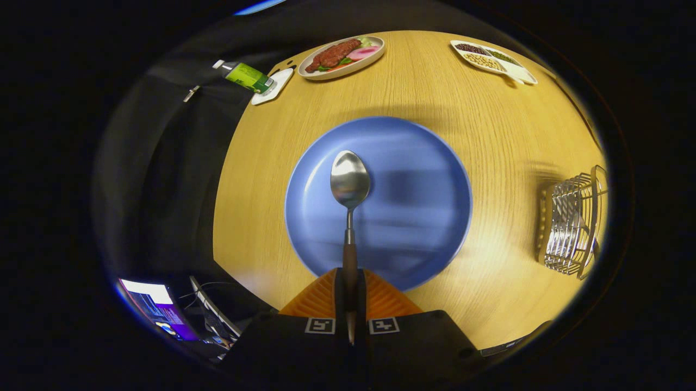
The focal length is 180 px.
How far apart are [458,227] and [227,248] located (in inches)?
17.16

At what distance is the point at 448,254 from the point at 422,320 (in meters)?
0.090

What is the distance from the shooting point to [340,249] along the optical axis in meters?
0.193

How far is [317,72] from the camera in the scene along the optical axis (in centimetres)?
27.3

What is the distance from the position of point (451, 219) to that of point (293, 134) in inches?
10.58

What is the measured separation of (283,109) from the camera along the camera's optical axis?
0.971 ft

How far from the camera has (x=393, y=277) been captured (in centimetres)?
16.0

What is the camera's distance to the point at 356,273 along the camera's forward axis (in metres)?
0.129

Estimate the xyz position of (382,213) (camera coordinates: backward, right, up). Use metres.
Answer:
(-0.180, 0.030, -0.012)

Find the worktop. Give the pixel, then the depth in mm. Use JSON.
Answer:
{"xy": [489, 136], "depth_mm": 140}

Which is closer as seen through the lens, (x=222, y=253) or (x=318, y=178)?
(x=318, y=178)

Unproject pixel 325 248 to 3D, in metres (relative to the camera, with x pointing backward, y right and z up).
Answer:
(-0.199, -0.031, -0.061)

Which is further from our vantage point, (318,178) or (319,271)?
(318,178)

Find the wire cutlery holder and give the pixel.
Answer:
[571, 225]

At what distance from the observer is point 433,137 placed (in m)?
0.146

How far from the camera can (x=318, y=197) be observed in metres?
0.212

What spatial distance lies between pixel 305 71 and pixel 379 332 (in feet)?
1.526

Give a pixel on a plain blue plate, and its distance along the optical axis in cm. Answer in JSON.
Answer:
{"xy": [423, 218], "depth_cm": 16.0}

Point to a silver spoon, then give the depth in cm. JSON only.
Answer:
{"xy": [350, 182], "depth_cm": 18.5}

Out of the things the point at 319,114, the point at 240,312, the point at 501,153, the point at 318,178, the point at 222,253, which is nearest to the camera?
the point at 501,153

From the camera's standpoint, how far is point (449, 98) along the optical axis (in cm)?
16.3
